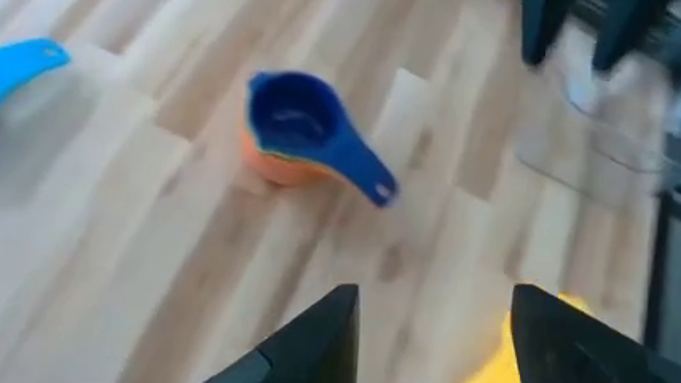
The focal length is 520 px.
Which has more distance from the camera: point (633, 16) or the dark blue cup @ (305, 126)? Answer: The dark blue cup @ (305, 126).
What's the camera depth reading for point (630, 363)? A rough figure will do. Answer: 67 mm.
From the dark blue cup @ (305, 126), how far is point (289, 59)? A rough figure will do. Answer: 99 mm.
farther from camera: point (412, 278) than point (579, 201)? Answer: No.
